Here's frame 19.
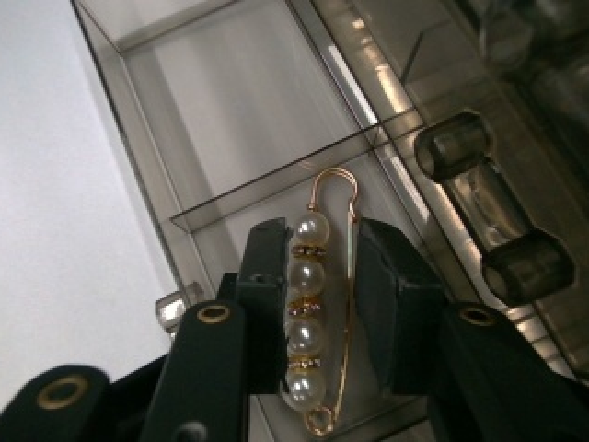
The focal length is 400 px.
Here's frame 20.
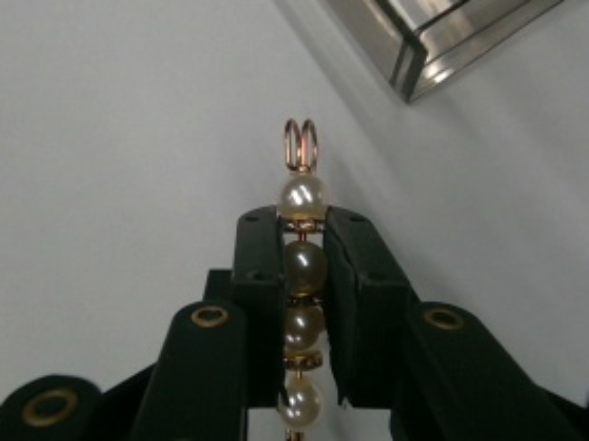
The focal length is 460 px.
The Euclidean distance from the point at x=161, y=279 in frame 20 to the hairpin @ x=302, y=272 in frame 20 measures 57 millimeters.
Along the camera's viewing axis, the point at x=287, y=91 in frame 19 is 139 millimeters out.
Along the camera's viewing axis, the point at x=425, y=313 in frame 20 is 71 millimeters out.
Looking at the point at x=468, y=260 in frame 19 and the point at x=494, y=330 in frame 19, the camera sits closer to the point at x=494, y=330 in frame 19.
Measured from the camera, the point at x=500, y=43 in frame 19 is 47 millimeters away.
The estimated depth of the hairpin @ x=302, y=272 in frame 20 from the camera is 90 millimeters.
